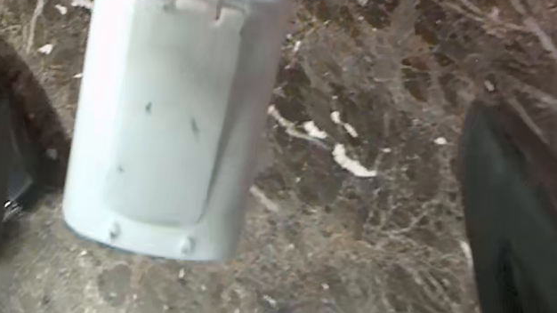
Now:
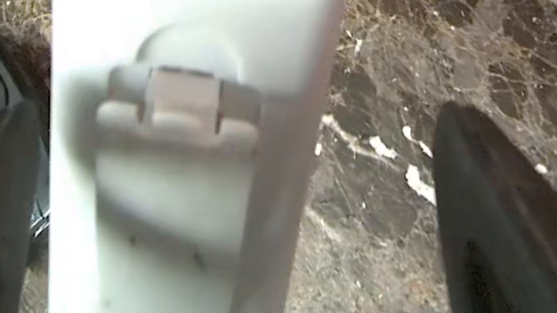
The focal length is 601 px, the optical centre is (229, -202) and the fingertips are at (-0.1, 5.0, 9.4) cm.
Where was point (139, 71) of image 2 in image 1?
out of view
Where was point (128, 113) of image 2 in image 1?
[157, 3]
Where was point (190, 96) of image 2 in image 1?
out of view
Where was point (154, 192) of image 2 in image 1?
[168, 66]
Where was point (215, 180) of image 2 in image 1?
[213, 54]
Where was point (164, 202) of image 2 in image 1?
[174, 74]
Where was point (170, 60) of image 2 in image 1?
out of view
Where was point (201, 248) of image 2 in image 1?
[196, 115]
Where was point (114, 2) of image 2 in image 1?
out of view
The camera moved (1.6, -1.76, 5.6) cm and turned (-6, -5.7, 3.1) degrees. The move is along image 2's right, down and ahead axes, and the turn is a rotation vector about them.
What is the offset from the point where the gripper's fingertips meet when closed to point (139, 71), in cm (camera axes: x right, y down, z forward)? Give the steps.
Match in image 1: out of view, so can't triangulate
Depth ≈ 9.8 cm
Right of the camera ≈ -1.5 cm
Down from the camera ≈ 4.1 cm
From the fingertips = (right, down, depth) - fingertips = (-1.5, 4.1, 9.8) - (-0.1, 5.0, 9.4) = (-1.4, -0.9, 0.4) cm
Between the fingers? maybe
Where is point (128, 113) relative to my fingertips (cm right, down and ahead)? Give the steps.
Match in image 1: (157, 3)
Lens distortion: small
With the camera's turn undone = (157, 3) rotated by (6, 5.7, -3.1) degrees = (227, -64)
Parallax in y = -64 - 113 = -177 px
Pixels from centre = -64 - (-202) = 138 px
Depth = (focal length * move down - pixels from centre * move ahead) / parallax = (601 * (-1.76) - 138 * 5.6) / (-177) = (-1057.76 - 772.8) / (-177) = -1830.56 / (-177) = 10.3 cm
Right of the camera ≈ -1.7 cm
Down from the camera ≈ 5.1 cm
From the fingertips = (right, down, depth) - fingertips = (-1.7, 5.1, 10.3) - (-0.1, 5.0, 9.4) = (-1.6, 0.1, 0.9) cm
Between the fingers? maybe
